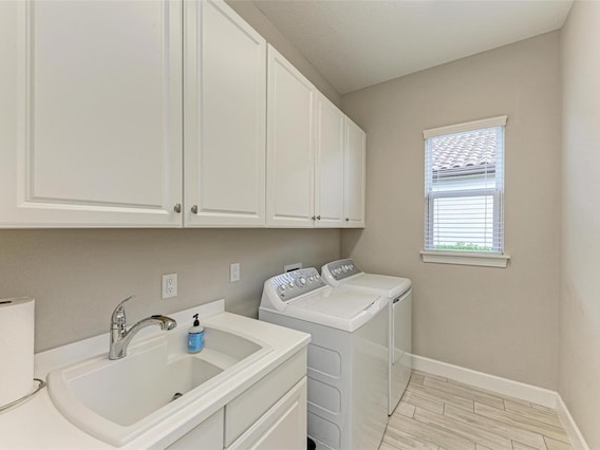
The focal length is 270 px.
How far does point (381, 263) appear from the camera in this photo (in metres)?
2.68

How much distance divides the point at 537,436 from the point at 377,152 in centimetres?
248

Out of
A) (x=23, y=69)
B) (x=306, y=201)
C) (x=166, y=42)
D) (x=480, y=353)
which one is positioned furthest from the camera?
(x=480, y=353)

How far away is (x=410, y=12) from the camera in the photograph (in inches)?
71.1

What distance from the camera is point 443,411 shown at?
194cm

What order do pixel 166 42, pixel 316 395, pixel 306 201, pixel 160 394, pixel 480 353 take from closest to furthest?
pixel 166 42, pixel 160 394, pixel 316 395, pixel 306 201, pixel 480 353

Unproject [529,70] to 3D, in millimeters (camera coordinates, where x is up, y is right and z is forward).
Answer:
(1212, 1803, 2015)

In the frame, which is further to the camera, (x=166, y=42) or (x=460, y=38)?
(x=460, y=38)

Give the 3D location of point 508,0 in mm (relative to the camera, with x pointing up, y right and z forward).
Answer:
(1463, 1363, 1683)

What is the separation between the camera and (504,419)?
72.1 inches

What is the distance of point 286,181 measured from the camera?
158cm

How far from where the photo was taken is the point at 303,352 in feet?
4.05

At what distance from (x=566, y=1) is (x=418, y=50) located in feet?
2.99

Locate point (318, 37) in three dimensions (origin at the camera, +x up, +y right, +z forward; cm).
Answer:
(148, 15, 210)

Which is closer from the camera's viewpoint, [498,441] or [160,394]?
[160,394]

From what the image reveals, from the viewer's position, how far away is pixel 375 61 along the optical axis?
236 centimetres

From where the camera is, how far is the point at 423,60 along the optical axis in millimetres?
2329

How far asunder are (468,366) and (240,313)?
2.03 metres

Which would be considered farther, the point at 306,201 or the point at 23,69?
the point at 306,201

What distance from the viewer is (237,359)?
4.05 feet

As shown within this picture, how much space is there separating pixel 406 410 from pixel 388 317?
2.51 feet

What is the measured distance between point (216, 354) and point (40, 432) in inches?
25.8

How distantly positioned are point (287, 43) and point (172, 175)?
1794mm
